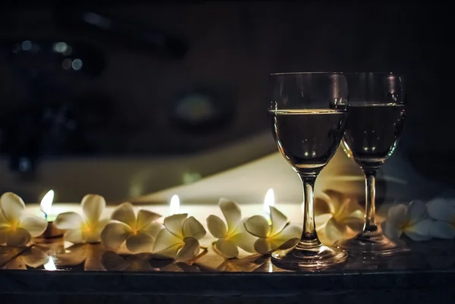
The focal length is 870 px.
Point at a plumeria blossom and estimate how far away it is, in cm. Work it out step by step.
Position in the image: (131, 229)
Opposite edges: (101, 233), (161, 226)
Size in the image = √((161 − 101)² + (233 − 226)²) = 60 px
Actual size ≈ 5.5 cm
Distance from the camera = focal length × actual size ÷ size in the image = 870 × 5.5 ÷ 60 = 79.8 cm
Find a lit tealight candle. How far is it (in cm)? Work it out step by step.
Position in the image: (49, 216)
Opposite edges: (46, 193), (52, 236)
Size in the image = √((52 − 46)² + (236 − 193)²) = 43 px
Actual size ≈ 4.2 cm
Distance from the camera = focal length × actual size ÷ size in the image = 870 × 4.2 ÷ 43 = 85.0 cm
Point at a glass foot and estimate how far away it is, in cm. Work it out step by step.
Position in the image: (309, 258)
Opposite edges: (271, 258), (346, 256)
Size in the image = √((346 − 271)² + (258 − 256)²) = 75 px
Actual size ≈ 6.3 cm
Distance from the camera = focal length × actual size ÷ size in the image = 870 × 6.3 ÷ 75 = 73.1 cm
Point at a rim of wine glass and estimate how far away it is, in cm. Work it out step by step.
Position in the image: (305, 73)
Opposite edges: (269, 74), (345, 73)
Size in the image = √((345 − 269)² + (74 − 73)²) = 76 px
Actual size ≈ 6.3 cm
Distance from the camera = focal length × actual size ÷ size in the image = 870 × 6.3 ÷ 76 = 72.1 cm
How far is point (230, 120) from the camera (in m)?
0.981
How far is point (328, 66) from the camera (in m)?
0.972
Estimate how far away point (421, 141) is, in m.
0.963
